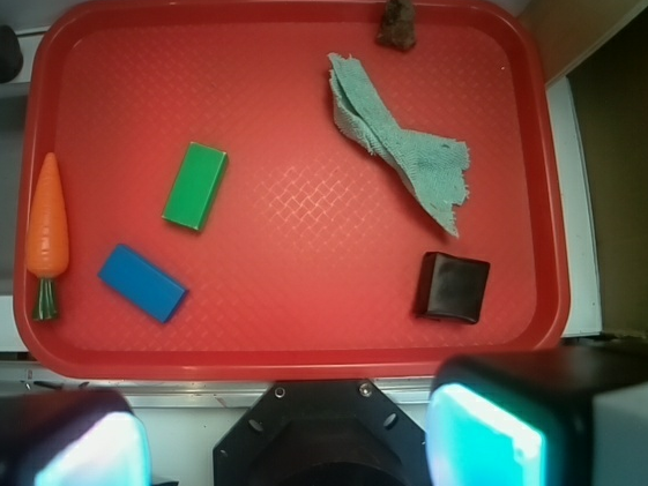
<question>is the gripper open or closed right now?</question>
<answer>The gripper is open, with its two fingers spread apart.</answer>
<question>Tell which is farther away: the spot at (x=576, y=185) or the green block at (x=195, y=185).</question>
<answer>the spot at (x=576, y=185)</answer>
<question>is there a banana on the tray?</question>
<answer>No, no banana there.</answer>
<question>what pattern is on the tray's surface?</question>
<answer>A fine embossed crosshatch texture</answer>
